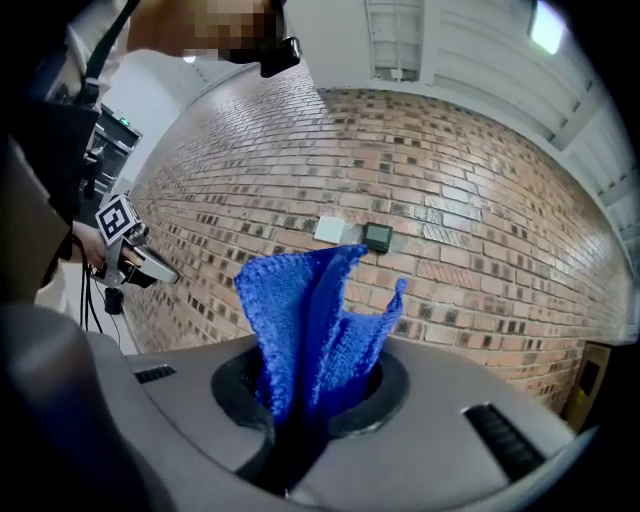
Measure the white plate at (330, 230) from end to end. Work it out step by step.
Physical size ≈ 9.0 cm
Opposite edges: (317, 225), (342, 233)
Apparent size = √((342 - 317)² + (233 - 225)²) = 26 px
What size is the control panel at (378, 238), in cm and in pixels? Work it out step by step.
Physical size ≈ 8.9 cm
Opposite edges: (362, 234), (390, 241)
Apparent size = √((390 - 362)² + (241 - 234)²) = 29 px
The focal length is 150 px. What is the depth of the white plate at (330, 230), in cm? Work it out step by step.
Distance = focal length · physical size / apparent size = 150 · 9.0 / 26 = 51.9 cm
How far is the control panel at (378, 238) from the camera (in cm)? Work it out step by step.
Distance = focal length · physical size / apparent size = 150 · 8.9 / 29 = 46.0 cm
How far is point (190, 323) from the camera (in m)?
0.581
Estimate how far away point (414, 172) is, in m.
0.490
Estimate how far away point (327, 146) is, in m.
0.609
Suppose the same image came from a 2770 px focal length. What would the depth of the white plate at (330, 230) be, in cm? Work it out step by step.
Distance = focal length · physical size / apparent size = 2770 · 9.0 / 26 = 958.8 cm
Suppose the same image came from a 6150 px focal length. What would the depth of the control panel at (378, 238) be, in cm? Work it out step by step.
Distance = focal length · physical size / apparent size = 6150 · 8.9 / 29 = 1887.4 cm
